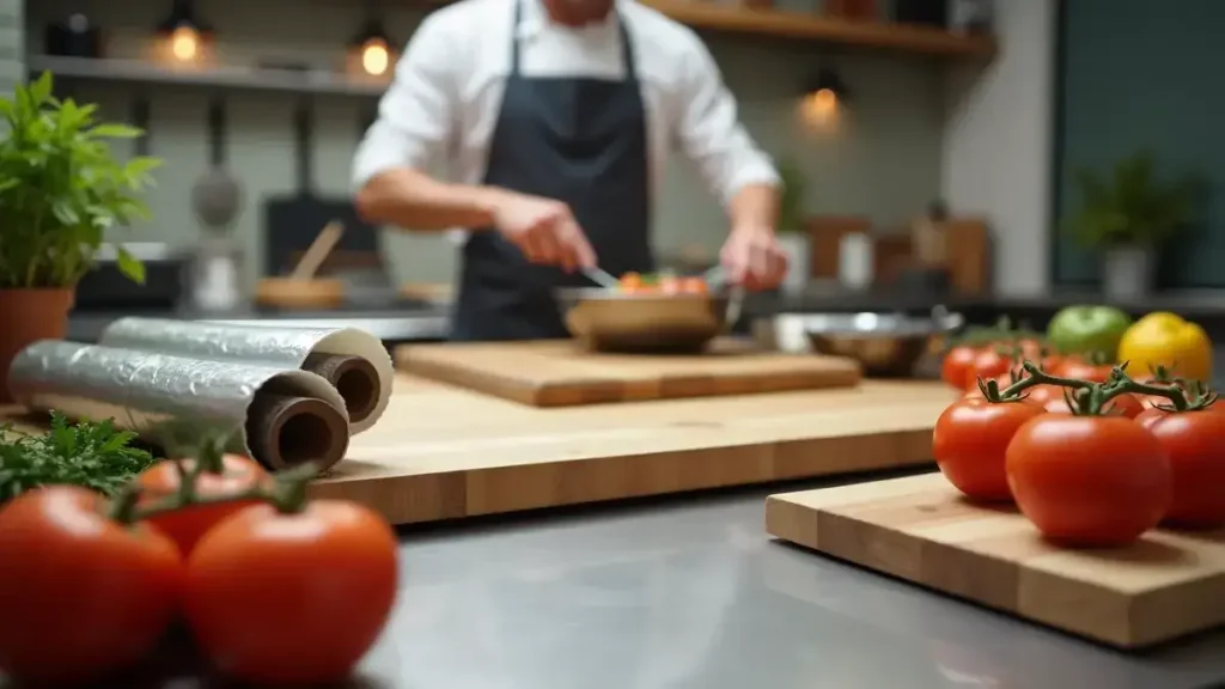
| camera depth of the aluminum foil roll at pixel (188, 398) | 1.32 m |
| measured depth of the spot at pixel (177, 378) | 1.34 m |
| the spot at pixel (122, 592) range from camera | 1.06 m |
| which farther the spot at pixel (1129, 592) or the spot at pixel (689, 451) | the spot at pixel (689, 451) |
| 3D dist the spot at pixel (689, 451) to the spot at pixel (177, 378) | 0.39 m |
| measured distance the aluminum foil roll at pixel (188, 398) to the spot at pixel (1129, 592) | 0.65 m |
